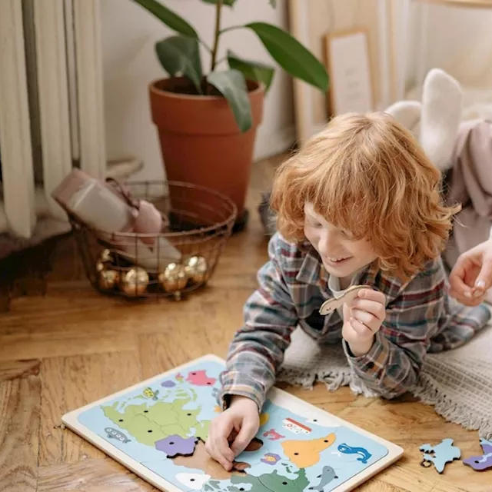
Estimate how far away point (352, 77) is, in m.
2.355
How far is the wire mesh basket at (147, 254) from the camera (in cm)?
151.9
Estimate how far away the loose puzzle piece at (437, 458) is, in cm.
111.7
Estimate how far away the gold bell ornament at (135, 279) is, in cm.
147.9
